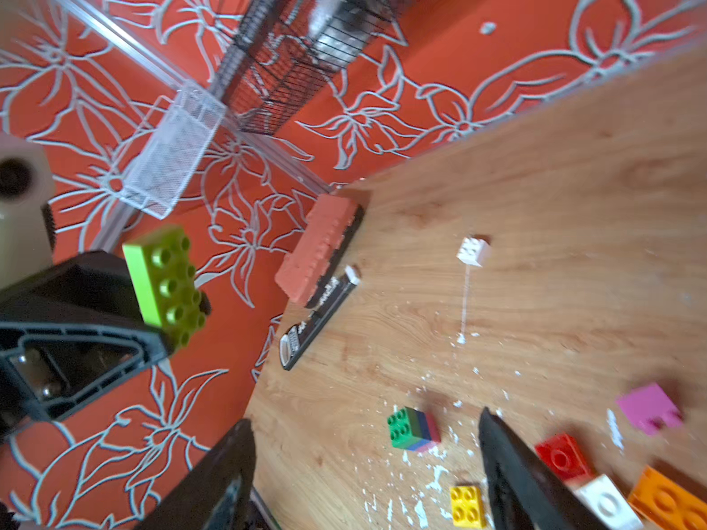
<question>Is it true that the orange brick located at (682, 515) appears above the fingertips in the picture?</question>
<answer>no</answer>
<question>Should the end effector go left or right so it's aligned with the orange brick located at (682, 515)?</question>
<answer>right</answer>
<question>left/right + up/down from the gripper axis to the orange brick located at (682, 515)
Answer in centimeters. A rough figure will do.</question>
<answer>right: 22, down: 16</answer>
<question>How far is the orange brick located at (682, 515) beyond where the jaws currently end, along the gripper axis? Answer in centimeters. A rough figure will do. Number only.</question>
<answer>5</answer>
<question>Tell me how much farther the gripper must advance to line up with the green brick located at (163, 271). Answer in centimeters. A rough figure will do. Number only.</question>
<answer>8</answer>
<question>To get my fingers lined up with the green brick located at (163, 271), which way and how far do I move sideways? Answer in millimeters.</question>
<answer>left: 111</answer>
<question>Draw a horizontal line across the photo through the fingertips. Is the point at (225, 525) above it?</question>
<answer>no</answer>
